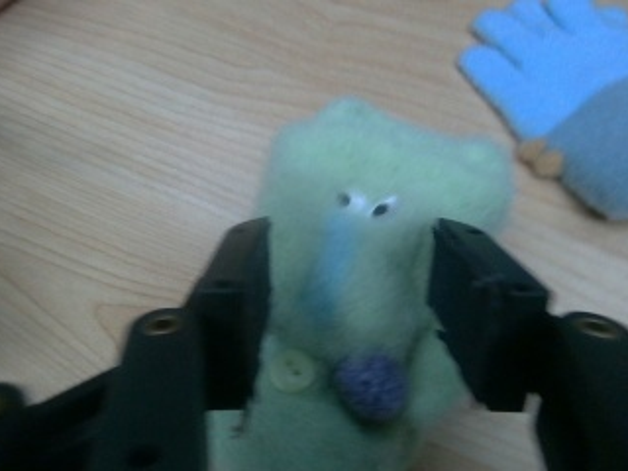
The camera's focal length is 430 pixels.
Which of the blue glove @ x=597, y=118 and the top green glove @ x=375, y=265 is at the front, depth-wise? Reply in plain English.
The top green glove is closer to the camera.
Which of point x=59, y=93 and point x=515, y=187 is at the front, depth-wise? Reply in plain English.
Point x=515, y=187 is closer to the camera.
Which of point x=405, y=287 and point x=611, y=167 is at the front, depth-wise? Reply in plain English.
Point x=405, y=287 is closer to the camera.
